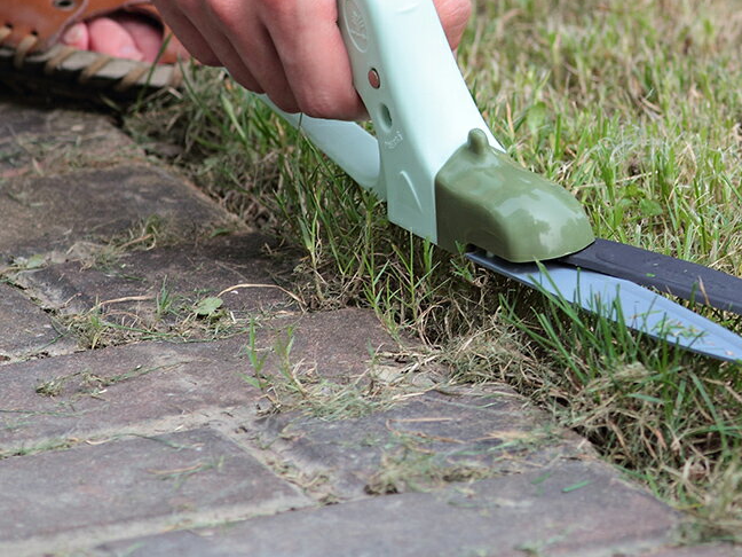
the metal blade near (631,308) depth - 92 centimetres
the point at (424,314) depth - 99 centimetres
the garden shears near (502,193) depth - 96 centimetres
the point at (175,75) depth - 128 centimetres
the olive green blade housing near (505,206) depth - 95 centimetres
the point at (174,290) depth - 103 centimetres
